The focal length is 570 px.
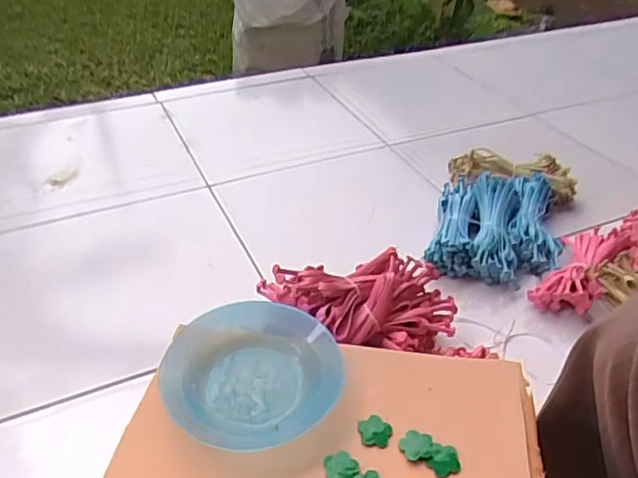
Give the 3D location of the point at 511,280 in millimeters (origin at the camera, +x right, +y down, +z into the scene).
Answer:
(279, 60, 832)

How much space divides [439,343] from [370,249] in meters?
0.809

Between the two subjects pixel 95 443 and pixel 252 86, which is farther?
pixel 252 86

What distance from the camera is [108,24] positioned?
2329 millimetres

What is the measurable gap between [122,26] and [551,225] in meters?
2.021

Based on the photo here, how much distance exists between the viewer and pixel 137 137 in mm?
1348

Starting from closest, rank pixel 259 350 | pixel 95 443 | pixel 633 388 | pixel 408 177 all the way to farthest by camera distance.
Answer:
pixel 633 388 → pixel 259 350 → pixel 95 443 → pixel 408 177

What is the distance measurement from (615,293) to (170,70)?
1728mm

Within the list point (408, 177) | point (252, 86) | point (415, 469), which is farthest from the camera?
point (252, 86)

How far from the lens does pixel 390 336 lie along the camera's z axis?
0.723m

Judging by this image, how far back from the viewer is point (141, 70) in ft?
6.691

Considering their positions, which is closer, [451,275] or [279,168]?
[451,275]

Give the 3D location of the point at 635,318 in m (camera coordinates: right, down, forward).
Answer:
(0.184, 0.046, 0.333)

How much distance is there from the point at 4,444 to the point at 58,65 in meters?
1.641

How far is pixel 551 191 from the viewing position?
0.947 meters

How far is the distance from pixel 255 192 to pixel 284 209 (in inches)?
4.56

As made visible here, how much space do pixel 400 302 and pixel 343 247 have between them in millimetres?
756

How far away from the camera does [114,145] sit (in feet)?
4.524

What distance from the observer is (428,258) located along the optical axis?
2.790 feet

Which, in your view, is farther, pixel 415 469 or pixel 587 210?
pixel 587 210

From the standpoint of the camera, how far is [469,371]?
438 mm

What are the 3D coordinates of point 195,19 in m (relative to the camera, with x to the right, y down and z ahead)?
(-0.566, -1.011, 2.640)

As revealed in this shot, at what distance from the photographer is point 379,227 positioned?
4.764 ft
